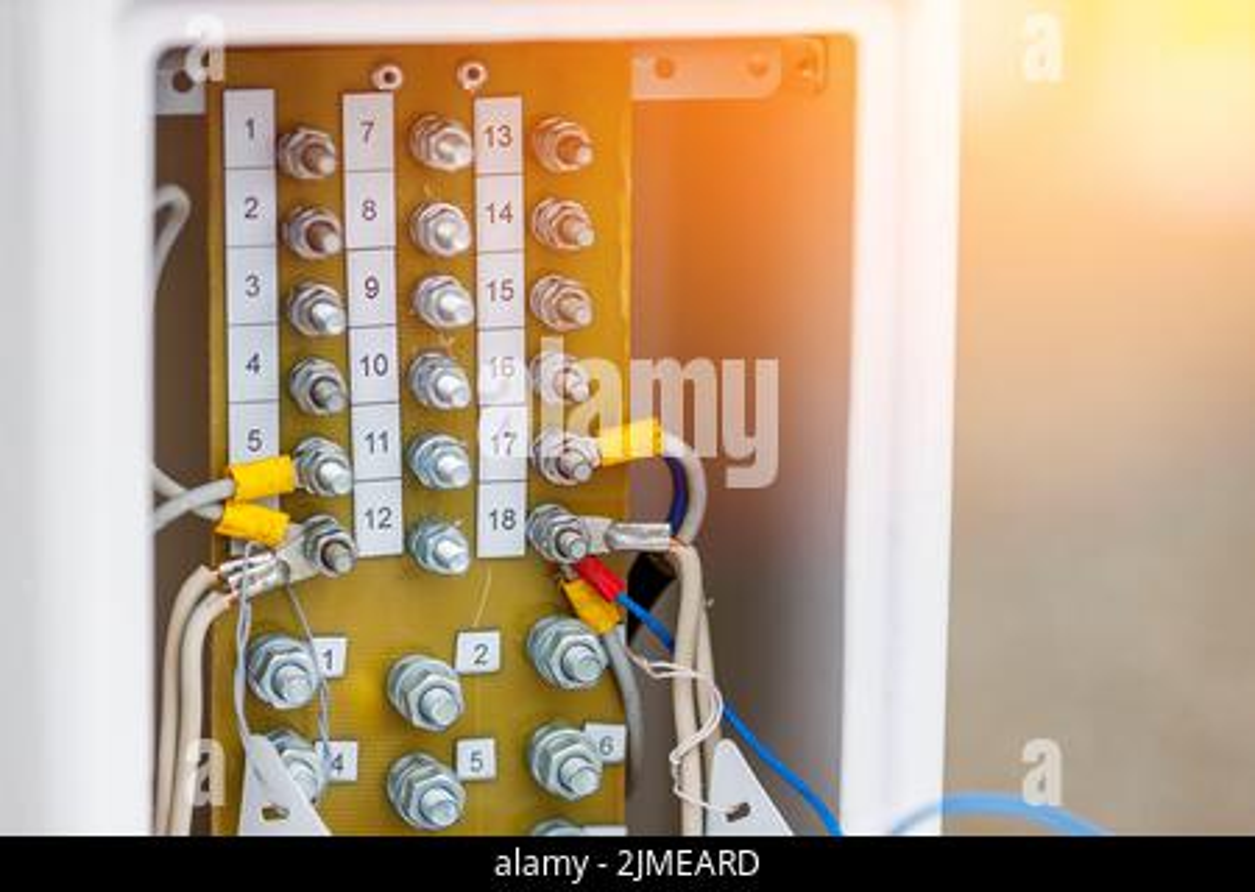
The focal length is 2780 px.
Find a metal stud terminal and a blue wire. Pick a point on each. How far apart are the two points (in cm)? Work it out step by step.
Metal stud terminal: pixel (567, 653), depth ≈ 55.4 cm
Blue wire: pixel (743, 728), depth ≈ 56.7 cm
Offset in the image plane ≈ 3.9 cm
Depth offset = 56.7 - 55.4 = 1.3 cm
Total distance = sqrt(offset in the image plane^2 + depth offset^2) = sqrt(3.9^2 + 1.3^2) = 4.1 cm
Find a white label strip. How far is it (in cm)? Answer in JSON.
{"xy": [503, 327], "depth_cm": 54.7}
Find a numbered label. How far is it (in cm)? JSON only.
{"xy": [500, 291], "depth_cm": 54.6}
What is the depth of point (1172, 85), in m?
0.528
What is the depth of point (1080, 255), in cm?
53.2
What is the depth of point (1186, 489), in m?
0.543
